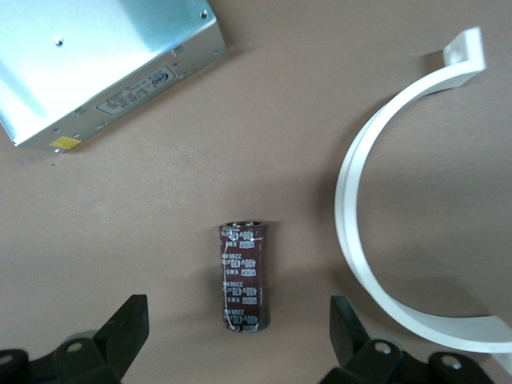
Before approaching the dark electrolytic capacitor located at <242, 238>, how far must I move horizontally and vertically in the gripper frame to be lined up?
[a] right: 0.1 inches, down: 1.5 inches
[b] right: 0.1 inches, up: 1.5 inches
[b]
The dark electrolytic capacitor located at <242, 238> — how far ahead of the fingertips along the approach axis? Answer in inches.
0.6 inches
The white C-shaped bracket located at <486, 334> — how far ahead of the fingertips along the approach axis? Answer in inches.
0.6 inches
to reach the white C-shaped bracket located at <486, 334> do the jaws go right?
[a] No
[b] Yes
[b]
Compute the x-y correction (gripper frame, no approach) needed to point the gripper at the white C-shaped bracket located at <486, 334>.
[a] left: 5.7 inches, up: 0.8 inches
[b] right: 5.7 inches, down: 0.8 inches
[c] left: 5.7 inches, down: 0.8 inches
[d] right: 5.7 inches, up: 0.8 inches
[b]
